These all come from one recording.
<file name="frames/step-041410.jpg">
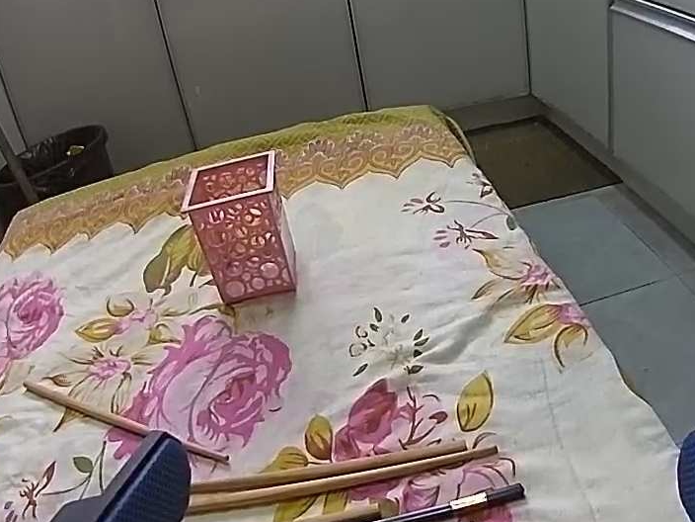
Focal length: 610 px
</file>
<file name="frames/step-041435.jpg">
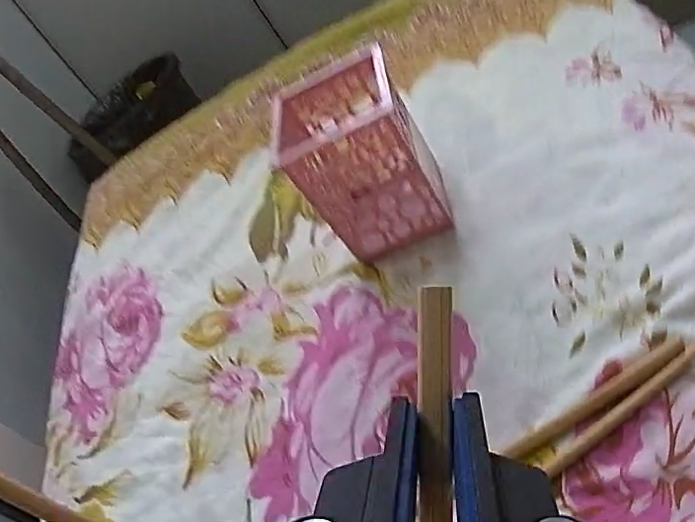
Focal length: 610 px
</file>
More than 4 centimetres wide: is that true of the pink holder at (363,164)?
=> Yes.
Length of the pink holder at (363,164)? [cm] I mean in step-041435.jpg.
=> 12.6
